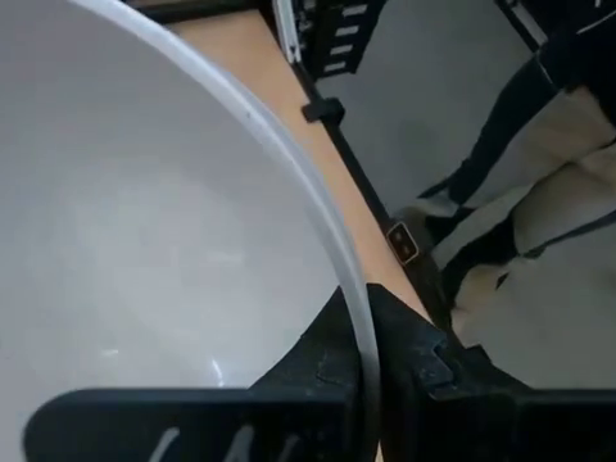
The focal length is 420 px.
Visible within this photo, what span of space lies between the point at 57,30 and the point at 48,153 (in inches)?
1.54

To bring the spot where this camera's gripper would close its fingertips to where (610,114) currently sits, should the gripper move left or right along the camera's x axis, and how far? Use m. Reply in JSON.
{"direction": "right", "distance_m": 0.415}

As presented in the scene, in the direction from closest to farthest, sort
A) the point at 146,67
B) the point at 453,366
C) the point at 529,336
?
the point at 453,366, the point at 146,67, the point at 529,336

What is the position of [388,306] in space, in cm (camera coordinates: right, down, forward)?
(1.8, 1.6, 9.0)

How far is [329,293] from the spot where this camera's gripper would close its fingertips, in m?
0.01

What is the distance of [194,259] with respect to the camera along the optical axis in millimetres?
139

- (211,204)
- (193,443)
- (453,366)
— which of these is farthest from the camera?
(211,204)

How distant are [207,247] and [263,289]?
2.3cm

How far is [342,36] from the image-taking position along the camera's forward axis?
761mm

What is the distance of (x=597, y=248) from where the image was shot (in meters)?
1.56

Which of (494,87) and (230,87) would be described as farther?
(494,87)

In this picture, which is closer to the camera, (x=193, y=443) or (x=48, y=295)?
(x=193, y=443)

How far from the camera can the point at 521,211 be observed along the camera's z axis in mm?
866

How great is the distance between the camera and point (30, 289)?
0.468 ft

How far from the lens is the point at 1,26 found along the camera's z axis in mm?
102

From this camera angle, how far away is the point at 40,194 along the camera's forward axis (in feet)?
0.43

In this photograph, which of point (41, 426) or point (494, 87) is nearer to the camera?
point (41, 426)

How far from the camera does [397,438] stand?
0.07 metres

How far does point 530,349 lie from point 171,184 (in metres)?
1.50

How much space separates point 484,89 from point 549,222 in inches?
48.45

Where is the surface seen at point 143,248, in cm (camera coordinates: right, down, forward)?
(-5.5, 0.6, 14.1)

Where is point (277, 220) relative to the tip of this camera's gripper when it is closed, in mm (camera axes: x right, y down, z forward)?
(-23, -23, 9)

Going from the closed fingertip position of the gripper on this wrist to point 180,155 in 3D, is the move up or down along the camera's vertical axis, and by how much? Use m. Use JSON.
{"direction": "up", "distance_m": 0.042}

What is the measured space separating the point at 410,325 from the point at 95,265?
0.11 meters

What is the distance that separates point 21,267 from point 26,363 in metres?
0.03

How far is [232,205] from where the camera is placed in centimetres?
12.5

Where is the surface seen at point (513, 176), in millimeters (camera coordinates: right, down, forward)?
(404, -107, 795)
